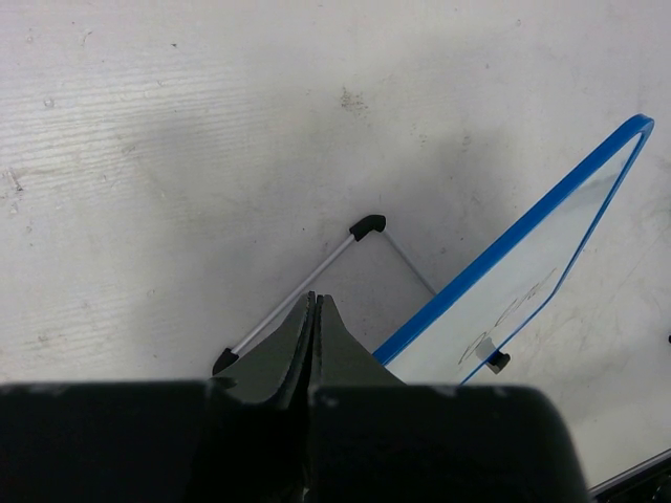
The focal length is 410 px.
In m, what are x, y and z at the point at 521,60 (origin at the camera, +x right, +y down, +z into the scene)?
(0.137, -0.143, 0.298)

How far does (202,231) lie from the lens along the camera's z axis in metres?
0.248

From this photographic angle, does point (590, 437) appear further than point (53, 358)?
Yes

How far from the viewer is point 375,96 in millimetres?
265

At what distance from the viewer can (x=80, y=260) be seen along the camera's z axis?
229 millimetres

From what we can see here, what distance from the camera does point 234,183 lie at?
0.813 feet

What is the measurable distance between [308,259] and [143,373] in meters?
0.126

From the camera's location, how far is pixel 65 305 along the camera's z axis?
23.2 cm

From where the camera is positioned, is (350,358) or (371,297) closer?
(350,358)

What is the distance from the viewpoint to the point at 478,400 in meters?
0.032

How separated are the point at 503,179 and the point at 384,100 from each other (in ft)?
0.389

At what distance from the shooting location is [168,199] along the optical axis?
237 millimetres

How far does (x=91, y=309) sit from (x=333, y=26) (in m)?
0.220

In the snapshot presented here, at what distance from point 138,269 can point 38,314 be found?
2.29 inches

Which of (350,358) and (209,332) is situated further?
(209,332)

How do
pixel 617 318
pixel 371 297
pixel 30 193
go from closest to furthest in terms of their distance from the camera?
pixel 30 193, pixel 371 297, pixel 617 318

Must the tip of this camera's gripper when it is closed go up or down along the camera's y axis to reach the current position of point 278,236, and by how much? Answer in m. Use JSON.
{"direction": "up", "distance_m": 0.030}

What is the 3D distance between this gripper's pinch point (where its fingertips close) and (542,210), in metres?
0.089

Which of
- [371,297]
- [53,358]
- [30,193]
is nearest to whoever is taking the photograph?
[30,193]

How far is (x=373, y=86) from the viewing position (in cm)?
26.4

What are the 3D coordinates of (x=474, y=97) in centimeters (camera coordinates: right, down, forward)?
(10.0, -11.3, 29.2)

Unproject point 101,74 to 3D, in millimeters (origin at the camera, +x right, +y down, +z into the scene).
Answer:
(-121, -94, 212)

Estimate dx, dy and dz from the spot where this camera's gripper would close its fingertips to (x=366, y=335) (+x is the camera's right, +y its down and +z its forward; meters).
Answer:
(0.030, 0.042, 0.158)

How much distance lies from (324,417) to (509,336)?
0.351 m

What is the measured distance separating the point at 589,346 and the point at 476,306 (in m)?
0.302

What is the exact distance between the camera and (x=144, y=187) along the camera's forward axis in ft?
0.758

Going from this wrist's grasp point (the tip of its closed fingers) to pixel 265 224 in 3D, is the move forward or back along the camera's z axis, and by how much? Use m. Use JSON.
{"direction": "forward", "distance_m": 0.111}
